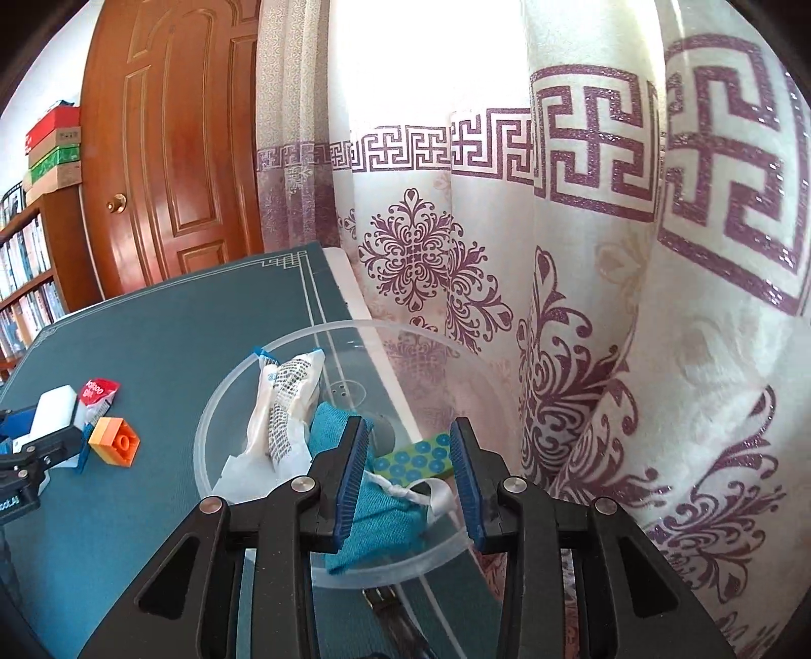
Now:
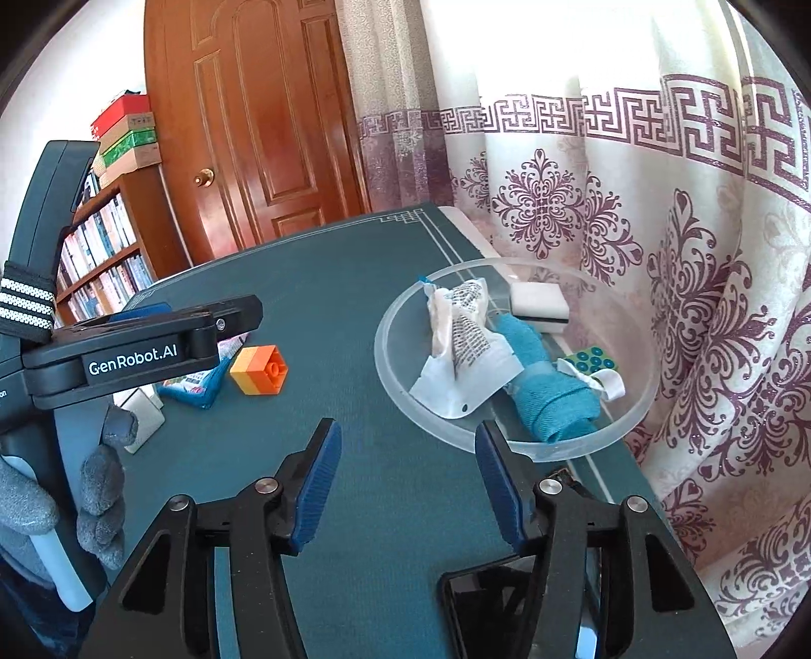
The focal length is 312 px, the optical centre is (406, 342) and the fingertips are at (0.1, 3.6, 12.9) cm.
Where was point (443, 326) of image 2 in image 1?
[258, 415]
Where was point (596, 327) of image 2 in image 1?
[462, 398]
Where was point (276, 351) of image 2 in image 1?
[124, 424]
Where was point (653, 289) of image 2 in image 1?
[521, 364]
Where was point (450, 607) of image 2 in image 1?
out of view
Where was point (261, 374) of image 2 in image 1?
[110, 448]
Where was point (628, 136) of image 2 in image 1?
[500, 170]
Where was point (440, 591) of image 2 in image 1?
out of view
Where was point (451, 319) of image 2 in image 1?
[267, 405]
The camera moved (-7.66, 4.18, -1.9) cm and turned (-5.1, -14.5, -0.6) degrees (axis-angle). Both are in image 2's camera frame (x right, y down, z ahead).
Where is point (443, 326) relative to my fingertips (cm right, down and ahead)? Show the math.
Same point in image 1: (258, 415)
Lens distortion: too large to triangulate
Estimated depth ≈ 23.0 cm
Right of the camera = (x - centre x) · depth / focal length = (443 - 406) · 23.0 / 312 = 2.7 cm
Down from the camera = (y - centre y) · depth / focal length = (326 - 342) · 23.0 / 312 = -1.2 cm
Offset = (right, down, depth) - fingertips = (2.7, -1.2, 23.0) - (0.1, 3.6, 12.9) = (2.6, -4.8, 10.1) cm
Between the fingers? no
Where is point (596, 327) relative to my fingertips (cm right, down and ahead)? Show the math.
Same point in image 1: (462, 398)
Lens distortion: too large to triangulate
Estimated depth ≈ 25.2 cm
Right of the camera ≈ 17.8 cm
Down from the camera ≈ -1.4 cm
Offset = (right, down, depth) - fingertips = (17.8, -1.4, 25.2) - (0.1, 3.6, 12.9) = (17.7, -5.0, 12.3) cm
Between the fingers? no
